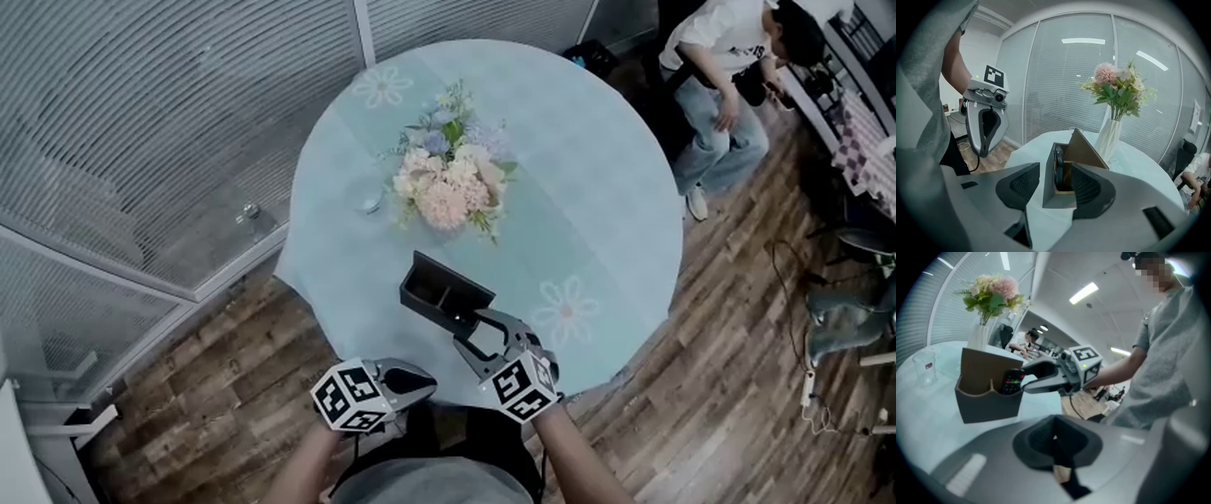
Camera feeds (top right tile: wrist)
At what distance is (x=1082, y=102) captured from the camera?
75.5 cm

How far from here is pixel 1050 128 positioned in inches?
39.61

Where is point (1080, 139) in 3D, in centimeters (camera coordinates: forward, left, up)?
(17.1, -6.5, -3.0)

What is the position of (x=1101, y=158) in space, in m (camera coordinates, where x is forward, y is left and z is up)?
(0.097, -0.072, -0.048)

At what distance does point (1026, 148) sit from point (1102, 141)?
328 millimetres

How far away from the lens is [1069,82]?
75.1 cm

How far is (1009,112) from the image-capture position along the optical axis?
1.28 m

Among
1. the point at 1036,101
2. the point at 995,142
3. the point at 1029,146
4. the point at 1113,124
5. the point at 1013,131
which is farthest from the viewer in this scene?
the point at 1013,131

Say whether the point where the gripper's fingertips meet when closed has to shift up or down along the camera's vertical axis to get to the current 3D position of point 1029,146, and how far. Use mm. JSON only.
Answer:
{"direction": "down", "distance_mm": 47}

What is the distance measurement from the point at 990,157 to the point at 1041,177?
1.36 meters

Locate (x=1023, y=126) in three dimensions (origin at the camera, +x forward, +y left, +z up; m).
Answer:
(1.205, 0.508, 0.007)

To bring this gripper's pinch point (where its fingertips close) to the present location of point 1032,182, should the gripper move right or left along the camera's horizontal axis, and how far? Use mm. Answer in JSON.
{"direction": "left", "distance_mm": 20}

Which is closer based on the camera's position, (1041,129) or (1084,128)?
(1084,128)

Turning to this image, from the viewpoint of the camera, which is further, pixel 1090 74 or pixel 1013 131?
pixel 1013 131

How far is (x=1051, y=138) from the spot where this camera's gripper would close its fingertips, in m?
0.36

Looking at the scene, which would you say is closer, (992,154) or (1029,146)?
(1029,146)

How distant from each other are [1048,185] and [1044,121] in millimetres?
901

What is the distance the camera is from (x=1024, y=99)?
1061 mm

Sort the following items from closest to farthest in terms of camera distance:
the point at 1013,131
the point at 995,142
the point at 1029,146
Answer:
the point at 995,142
the point at 1029,146
the point at 1013,131

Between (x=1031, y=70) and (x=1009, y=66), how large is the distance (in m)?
0.61

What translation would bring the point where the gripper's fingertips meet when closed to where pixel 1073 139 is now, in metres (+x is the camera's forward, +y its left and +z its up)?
(0.106, -0.064, 0.017)

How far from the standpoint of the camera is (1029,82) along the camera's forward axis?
948mm

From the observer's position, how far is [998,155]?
1091 millimetres

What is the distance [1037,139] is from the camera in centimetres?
44.1

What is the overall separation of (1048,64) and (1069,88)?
1.438ft

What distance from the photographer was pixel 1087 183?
6.1cm

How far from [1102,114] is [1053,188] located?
0.82 metres
